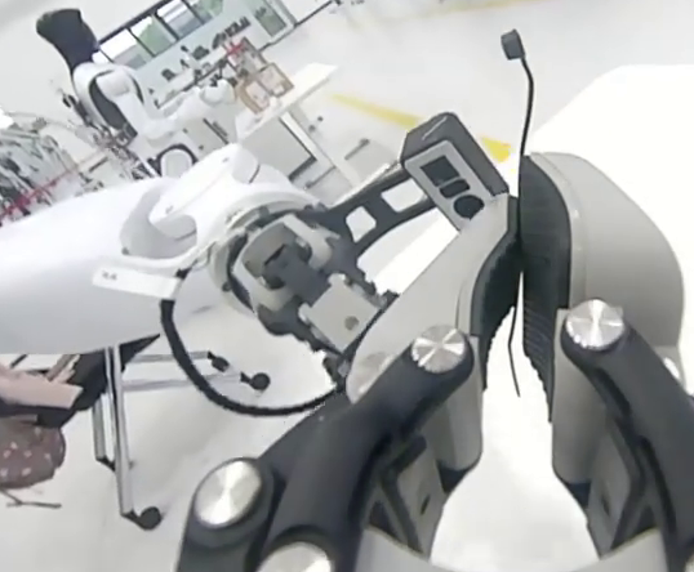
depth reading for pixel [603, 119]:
0.66 meters
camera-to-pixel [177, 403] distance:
2.66 meters
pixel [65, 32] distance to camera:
2.78 meters
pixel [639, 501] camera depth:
0.07 meters
